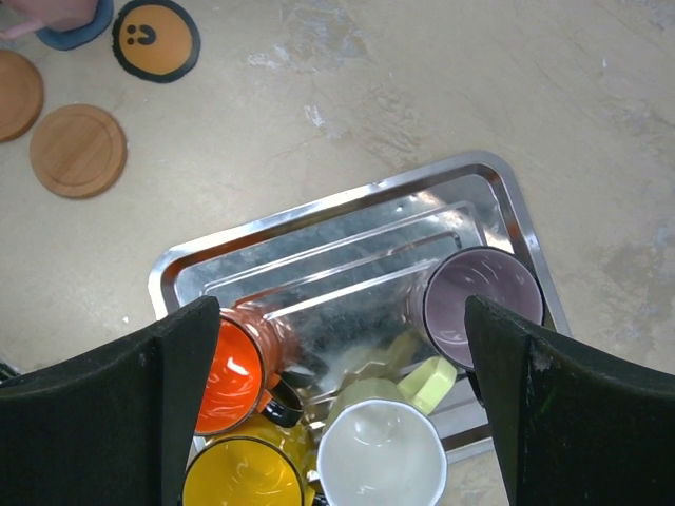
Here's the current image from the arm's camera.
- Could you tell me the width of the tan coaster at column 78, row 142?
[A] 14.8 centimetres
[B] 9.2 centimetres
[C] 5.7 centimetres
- B
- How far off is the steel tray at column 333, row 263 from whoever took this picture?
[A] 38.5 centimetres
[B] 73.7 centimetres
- A
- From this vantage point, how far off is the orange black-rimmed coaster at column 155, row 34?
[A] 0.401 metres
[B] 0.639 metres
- A
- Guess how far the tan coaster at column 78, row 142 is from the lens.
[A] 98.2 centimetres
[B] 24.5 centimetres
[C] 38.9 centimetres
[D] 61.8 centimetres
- C
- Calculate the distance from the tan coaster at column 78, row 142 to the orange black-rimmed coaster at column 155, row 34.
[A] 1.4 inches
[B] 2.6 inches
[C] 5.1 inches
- C
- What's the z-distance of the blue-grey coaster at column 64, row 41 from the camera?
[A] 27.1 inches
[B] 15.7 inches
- B
